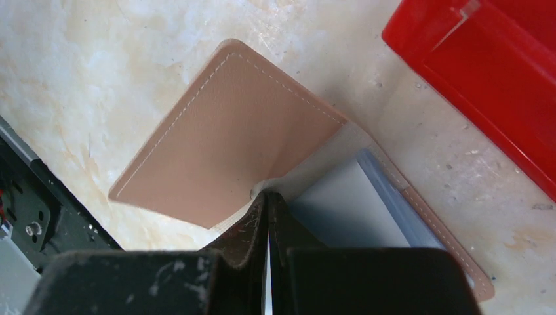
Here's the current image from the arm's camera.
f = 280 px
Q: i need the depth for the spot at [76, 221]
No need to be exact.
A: about 25 cm
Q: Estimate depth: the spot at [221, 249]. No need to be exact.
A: about 8 cm
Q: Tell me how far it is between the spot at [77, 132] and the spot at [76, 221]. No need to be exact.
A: about 8 cm
